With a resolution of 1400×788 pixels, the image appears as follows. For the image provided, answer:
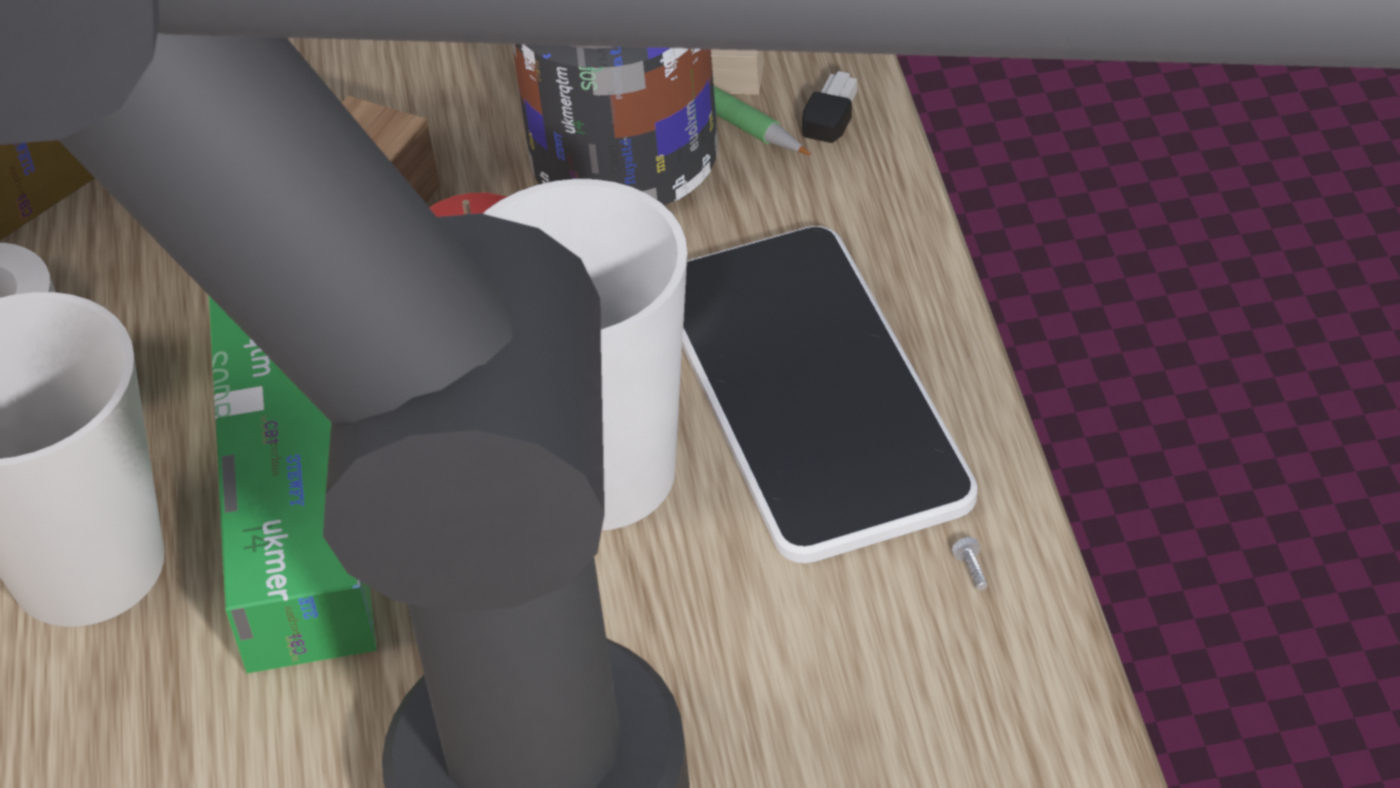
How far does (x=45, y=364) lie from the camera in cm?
86.4

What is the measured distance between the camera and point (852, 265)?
3.156 ft

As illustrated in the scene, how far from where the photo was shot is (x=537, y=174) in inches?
39.59

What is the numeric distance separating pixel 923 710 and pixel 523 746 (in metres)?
0.15

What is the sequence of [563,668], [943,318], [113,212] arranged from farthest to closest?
1. [113,212]
2. [943,318]
3. [563,668]

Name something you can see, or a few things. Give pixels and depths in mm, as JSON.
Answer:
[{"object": "phone", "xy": [818, 397], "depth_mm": 915}, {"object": "bolt", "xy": [968, 555], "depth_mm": 862}]

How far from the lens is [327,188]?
23.13 inches

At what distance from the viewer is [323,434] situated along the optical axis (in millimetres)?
879

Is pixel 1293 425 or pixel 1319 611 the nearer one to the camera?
pixel 1319 611

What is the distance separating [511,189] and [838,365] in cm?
17.5

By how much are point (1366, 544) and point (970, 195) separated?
1.640ft

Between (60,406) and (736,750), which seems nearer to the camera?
(736,750)

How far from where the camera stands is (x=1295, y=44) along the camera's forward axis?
0.53 meters

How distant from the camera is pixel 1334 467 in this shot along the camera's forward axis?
196.3cm

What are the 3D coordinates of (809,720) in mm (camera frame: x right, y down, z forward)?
(37, 110, 827)

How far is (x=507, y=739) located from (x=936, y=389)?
0.856 feet

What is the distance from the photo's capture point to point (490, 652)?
705mm

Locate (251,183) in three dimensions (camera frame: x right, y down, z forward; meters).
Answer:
(-0.105, -0.049, 0.574)
